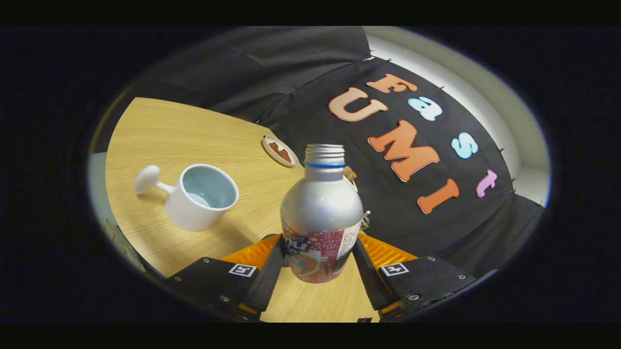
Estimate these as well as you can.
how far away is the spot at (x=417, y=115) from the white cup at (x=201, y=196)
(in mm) 991 mm
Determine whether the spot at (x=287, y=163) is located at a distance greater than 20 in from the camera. yes
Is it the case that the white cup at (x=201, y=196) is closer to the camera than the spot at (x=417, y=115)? yes
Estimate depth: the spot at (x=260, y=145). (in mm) It's about 568 mm away.
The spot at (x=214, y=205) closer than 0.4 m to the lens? yes
